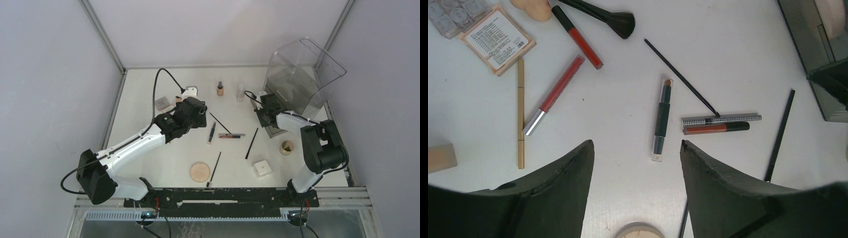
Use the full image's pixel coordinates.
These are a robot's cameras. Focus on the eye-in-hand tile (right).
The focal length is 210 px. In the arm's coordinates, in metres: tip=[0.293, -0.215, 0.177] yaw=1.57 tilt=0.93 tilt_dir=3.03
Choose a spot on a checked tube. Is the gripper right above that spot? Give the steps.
Checked tube: at (719, 119)
Going straight down, the gripper lands at: (622, 136)
Error right in the picture ~ 0.147 m
Error up in the picture ~ 0.024 m
Picture right, in the arm's axes = (cos(yaw), sin(yaw)) = (cos(1.57), sin(1.57)) = (0.001, 1.000)
Picture up, in the arm's axes = (-sin(yaw), cos(yaw)) = (-1.000, 0.001)
Move = error right * picture right + error up * picture up = 0.147 * (0.001, 1.000) + 0.024 * (-1.000, 0.001) = (-0.024, 0.147) m
New position = tip + move = (0.293, -0.215) + (-0.024, 0.147) = (0.269, -0.068) m
Length of the move = sqrt((-0.024)**2 + 0.147**2) = 0.149 m
Lined up (within 0.02 m)? 0.149 >= 0.02, so no
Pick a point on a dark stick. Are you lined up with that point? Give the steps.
Dark stick: at (661, 119)
Going straight down, the gripper lands at: (622, 136)
Error right in the picture ~ 0.055 m
Error up in the picture ~ 0.024 m
Picture right, in the arm's axes = (cos(yaw), sin(yaw)) = (cos(1.57), sin(1.57)) = (0.001, 1.000)
Picture up, in the arm's axes = (-sin(yaw), cos(yaw)) = (-1.000, 0.001)
Move = error right * picture right + error up * picture up = 0.055 * (0.001, 1.000) + 0.024 * (-1.000, 0.001) = (-0.024, 0.055) m
New position = tip + move = (0.293, -0.215) + (-0.024, 0.055) = (0.269, -0.160) m
Length of the move = sqrt((-0.024)**2 + 0.055**2) = 0.060 m
Lined up (within 0.02 m)? 0.060 >= 0.02, so no
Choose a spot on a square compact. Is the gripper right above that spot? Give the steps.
Square compact: at (497, 39)
Going straight down, the gripper lands at: (622, 136)
Error right in the picture ~ -0.169 m
Error up in the picture ~ 0.133 m
Picture right, in the arm's axes = (cos(yaw), sin(yaw)) = (cos(1.57), sin(1.57)) = (0.001, 1.000)
Picture up, in the arm's axes = (-sin(yaw), cos(yaw)) = (-1.000, 0.001)
Move = error right * picture right + error up * picture up = -0.169 * (0.001, 1.000) + 0.133 * (-1.000, 0.001) = (-0.133, -0.169) m
New position = tip + move = (0.293, -0.215) + (-0.133, -0.169) = (0.160, -0.384) m
Length of the move = sqrt((-0.133)**2 + (-0.169)**2) = 0.215 m
Lined up (within 0.02 m)? 0.215 >= 0.02, so no
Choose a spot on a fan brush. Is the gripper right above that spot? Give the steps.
Fan brush: at (601, 15)
Going straight down, the gripper lands at: (622, 136)
Error right in the picture ~ -0.030 m
Error up in the picture ~ 0.172 m
Picture right, in the arm's axes = (cos(yaw), sin(yaw)) = (cos(1.57), sin(1.57)) = (0.001, 1.000)
Picture up, in the arm's axes = (-sin(yaw), cos(yaw)) = (-1.000, 0.001)
Move = error right * picture right + error up * picture up = -0.030 * (0.001, 1.000) + 0.172 * (-1.000, 0.001) = (-0.172, -0.030) m
New position = tip + move = (0.293, -0.215) + (-0.172, -0.030) = (0.121, -0.245) m
Length of the move = sqrt((-0.172)**2 + (-0.030)**2) = 0.175 m
Lined up (within 0.02 m)? 0.175 >= 0.02, so no
